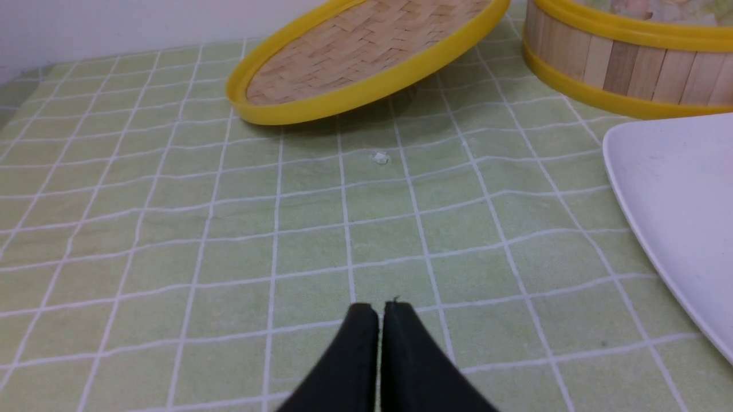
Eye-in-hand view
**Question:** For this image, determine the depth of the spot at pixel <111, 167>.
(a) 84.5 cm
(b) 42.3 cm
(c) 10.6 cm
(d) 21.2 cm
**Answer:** b

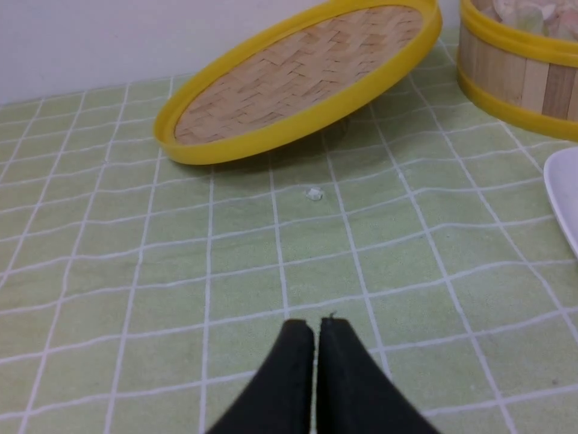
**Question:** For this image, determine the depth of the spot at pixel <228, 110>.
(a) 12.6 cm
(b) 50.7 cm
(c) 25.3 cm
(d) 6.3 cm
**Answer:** b

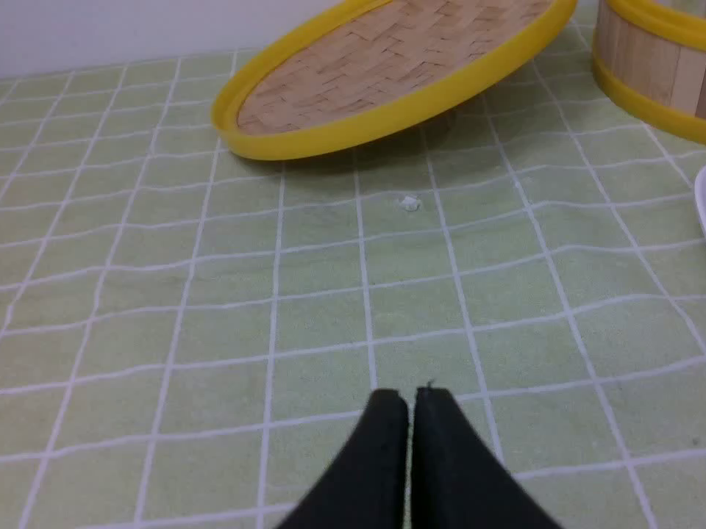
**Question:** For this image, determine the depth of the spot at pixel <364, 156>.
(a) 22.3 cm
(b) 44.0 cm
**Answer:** b

